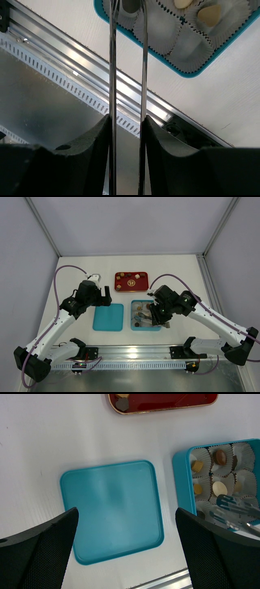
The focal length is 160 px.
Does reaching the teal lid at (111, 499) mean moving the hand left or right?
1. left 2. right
1.
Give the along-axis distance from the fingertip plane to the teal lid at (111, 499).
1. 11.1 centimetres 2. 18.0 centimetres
1.
